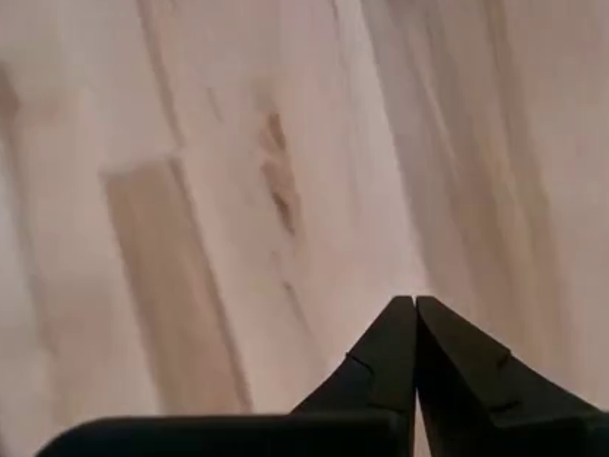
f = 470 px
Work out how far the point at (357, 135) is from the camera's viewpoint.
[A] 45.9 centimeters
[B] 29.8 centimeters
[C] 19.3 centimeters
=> [C] 19.3 centimeters
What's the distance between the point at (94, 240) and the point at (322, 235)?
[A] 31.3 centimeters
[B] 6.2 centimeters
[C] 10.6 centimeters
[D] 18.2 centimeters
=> [C] 10.6 centimeters
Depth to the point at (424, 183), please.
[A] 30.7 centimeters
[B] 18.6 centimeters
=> [B] 18.6 centimeters
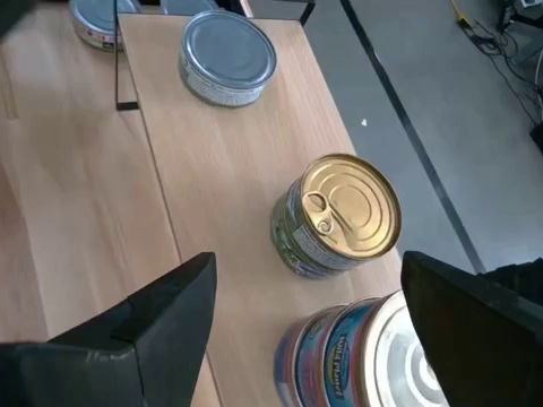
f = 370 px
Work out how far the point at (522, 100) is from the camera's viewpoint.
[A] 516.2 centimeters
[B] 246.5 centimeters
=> [B] 246.5 centimeters
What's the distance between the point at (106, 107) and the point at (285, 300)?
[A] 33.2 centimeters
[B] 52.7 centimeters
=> [A] 33.2 centimeters
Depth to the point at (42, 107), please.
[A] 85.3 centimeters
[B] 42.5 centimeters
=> [B] 42.5 centimeters
